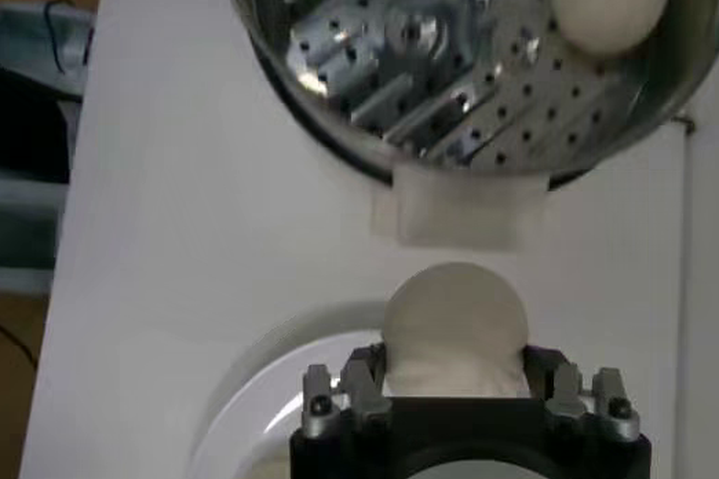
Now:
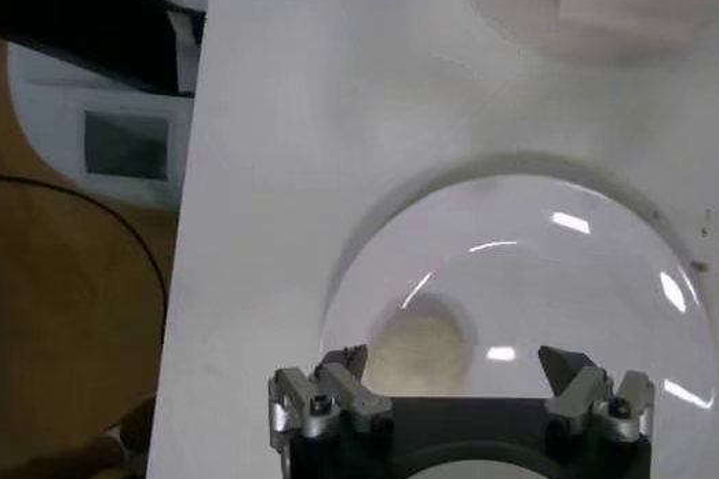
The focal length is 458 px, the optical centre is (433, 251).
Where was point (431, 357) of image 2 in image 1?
out of view
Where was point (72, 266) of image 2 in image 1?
out of view
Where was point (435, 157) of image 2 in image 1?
[298, 308]
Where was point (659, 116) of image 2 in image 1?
[498, 263]
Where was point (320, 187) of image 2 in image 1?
[186, 341]
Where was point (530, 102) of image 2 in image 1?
[385, 254]
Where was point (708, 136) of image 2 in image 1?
[541, 279]
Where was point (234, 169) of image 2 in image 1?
[98, 327]
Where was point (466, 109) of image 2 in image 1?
[326, 262]
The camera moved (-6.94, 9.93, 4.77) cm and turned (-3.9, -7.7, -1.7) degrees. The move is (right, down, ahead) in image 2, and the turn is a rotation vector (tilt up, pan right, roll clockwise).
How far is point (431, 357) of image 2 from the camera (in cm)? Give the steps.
Match in image 1: out of view, so can't triangulate
Depth ≈ 33.8 cm
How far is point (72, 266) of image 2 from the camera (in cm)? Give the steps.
Match in image 1: out of view, so can't triangulate
Depth ≈ 110.8 cm
